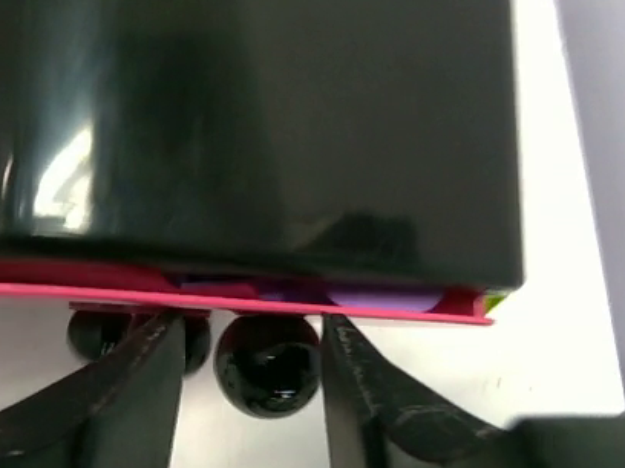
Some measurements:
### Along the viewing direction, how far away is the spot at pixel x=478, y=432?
0.076 m

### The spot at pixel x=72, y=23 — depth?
0.106 m

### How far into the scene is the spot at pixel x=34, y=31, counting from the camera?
0.102 m

